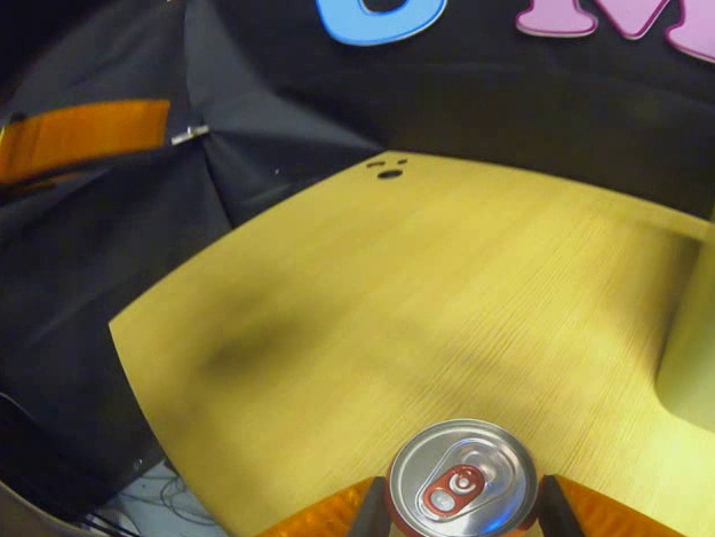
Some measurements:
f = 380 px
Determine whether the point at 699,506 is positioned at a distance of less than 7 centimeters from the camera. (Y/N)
N
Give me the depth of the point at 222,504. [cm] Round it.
Roughly 23 centimeters.
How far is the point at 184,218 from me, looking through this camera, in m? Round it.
Roughly 0.93 meters.
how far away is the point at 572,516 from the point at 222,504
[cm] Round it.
They're about 27 centimeters apart.
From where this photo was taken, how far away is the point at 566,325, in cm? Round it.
Somewhere near 30 centimeters.
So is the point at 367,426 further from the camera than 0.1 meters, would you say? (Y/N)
Y
